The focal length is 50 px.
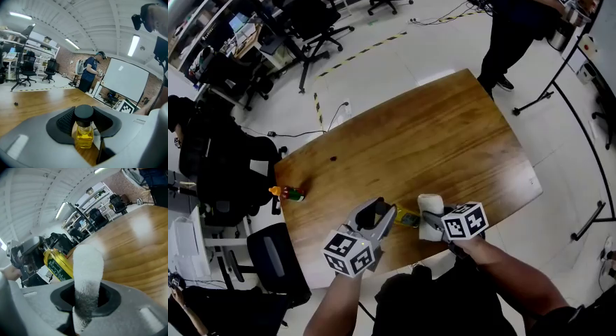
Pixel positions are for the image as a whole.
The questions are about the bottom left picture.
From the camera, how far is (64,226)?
3726 millimetres

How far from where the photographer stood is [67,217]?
379.4 cm

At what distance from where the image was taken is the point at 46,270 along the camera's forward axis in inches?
60.31

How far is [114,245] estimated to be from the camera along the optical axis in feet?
0.569

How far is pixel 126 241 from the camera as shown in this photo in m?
0.140

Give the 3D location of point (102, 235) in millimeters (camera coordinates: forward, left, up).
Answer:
(304, -116, 105)

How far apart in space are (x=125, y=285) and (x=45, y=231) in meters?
3.734

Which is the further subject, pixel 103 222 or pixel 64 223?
pixel 64 223

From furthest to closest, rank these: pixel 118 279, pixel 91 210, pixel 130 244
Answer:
pixel 91 210 → pixel 130 244 → pixel 118 279

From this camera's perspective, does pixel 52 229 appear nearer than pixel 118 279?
No

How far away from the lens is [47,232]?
8.763ft

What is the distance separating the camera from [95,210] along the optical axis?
1.825m

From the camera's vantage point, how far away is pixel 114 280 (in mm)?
100

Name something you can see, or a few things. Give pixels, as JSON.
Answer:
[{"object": "cloth", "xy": [87, 278]}]

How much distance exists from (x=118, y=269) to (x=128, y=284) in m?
0.045

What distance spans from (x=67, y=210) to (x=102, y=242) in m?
4.455

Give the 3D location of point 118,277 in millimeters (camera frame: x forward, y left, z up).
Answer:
(98, -80, -60)

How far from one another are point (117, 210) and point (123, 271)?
268.6 centimetres
